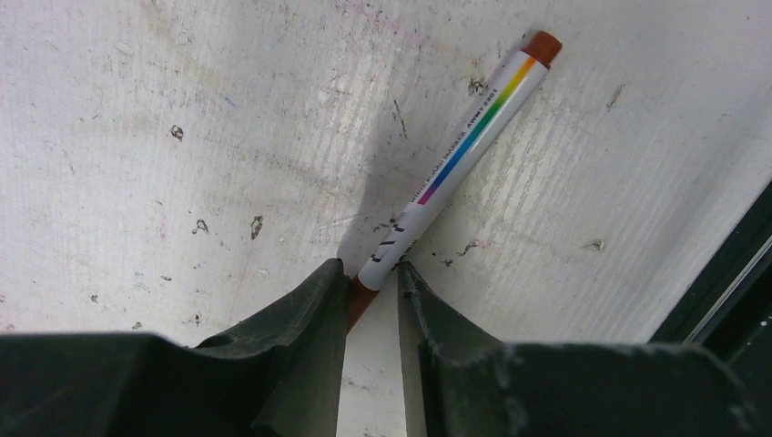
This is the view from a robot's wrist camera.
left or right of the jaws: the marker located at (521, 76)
right
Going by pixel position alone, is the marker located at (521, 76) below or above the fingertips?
above
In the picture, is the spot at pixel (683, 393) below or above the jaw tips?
below
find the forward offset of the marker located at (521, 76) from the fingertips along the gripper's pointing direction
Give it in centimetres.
about 2.8 cm
